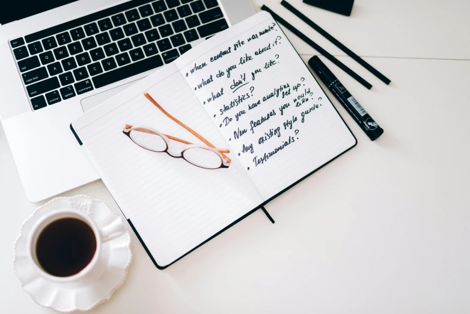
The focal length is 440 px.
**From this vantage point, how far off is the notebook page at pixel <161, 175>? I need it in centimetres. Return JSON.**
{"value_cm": 52.1}

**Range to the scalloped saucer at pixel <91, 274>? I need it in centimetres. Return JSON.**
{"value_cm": 47.4}

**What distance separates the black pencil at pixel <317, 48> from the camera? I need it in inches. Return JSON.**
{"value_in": 23.1}

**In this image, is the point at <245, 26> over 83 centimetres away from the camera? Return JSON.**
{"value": false}

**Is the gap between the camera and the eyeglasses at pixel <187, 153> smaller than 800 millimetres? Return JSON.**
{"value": true}

